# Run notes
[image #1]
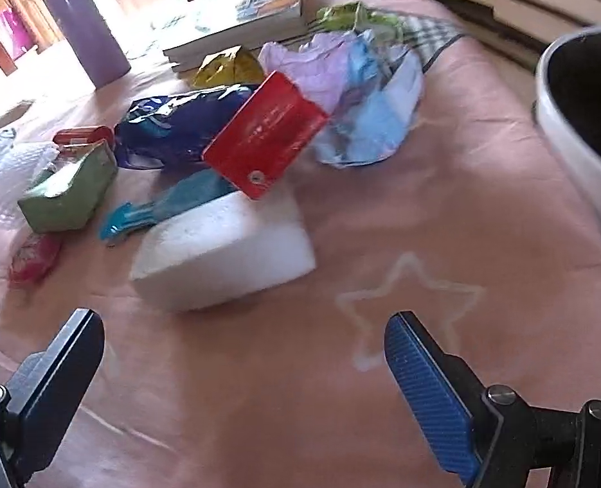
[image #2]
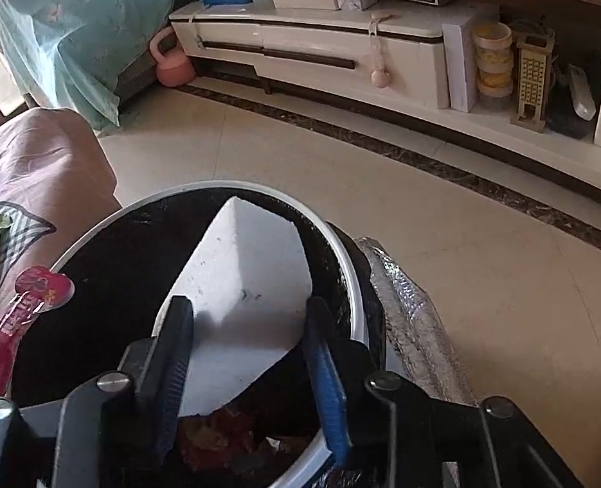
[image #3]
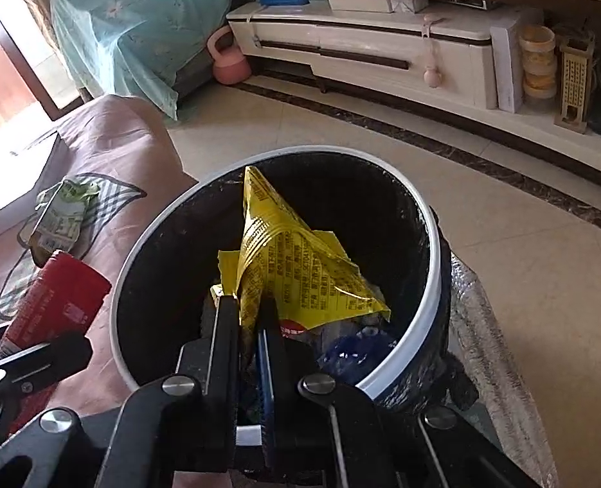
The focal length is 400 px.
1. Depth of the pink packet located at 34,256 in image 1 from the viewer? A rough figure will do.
23 centimetres
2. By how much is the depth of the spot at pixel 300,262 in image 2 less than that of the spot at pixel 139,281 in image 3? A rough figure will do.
12 centimetres
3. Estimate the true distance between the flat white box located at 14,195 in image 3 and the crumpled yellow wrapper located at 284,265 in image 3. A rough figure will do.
46 centimetres
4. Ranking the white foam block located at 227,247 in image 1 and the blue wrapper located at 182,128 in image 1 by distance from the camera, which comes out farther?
The blue wrapper
